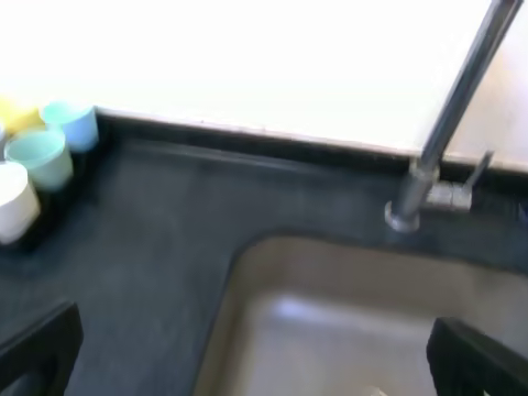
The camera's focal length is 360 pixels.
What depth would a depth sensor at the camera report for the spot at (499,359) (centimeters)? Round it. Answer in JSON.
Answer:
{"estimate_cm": 7}
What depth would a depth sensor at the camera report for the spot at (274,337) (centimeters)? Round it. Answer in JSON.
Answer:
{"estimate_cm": 41}
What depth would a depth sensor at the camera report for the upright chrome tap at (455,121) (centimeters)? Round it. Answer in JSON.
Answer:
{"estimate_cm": 41}
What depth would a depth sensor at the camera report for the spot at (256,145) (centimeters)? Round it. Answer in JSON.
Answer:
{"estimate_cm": 58}
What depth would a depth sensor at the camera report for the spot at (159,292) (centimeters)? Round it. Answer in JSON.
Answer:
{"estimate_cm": 43}
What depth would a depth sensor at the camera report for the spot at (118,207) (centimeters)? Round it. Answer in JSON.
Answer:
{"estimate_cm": 52}
